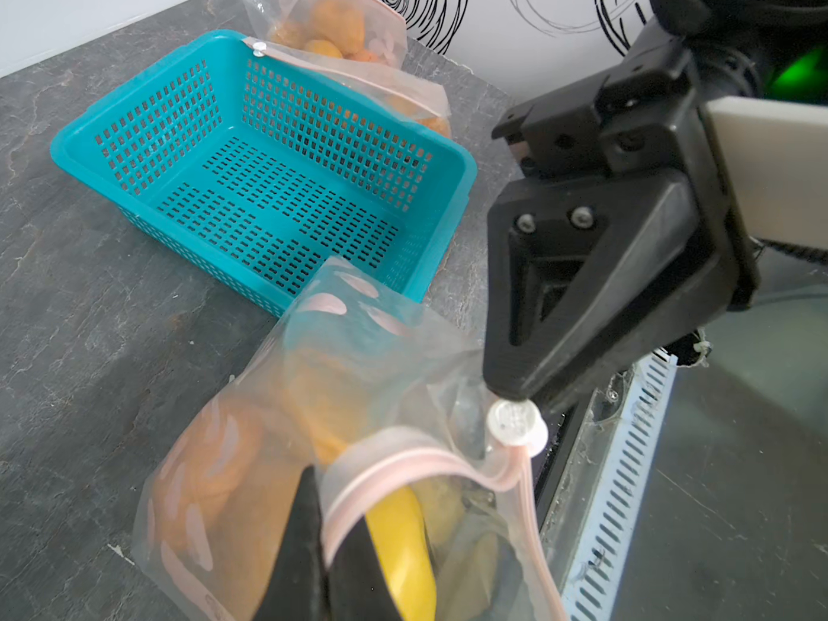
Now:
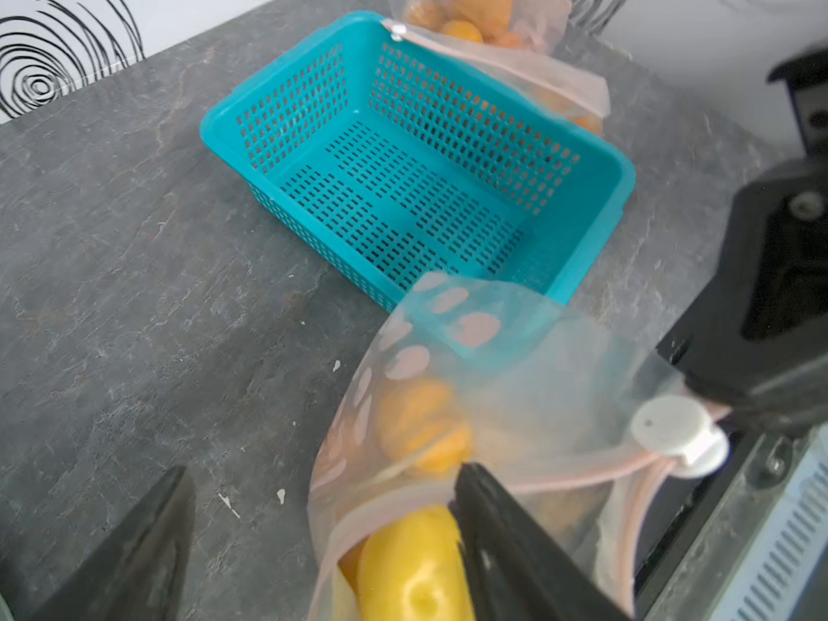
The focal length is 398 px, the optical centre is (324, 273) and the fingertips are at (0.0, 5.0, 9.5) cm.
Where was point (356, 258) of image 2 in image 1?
[241, 270]
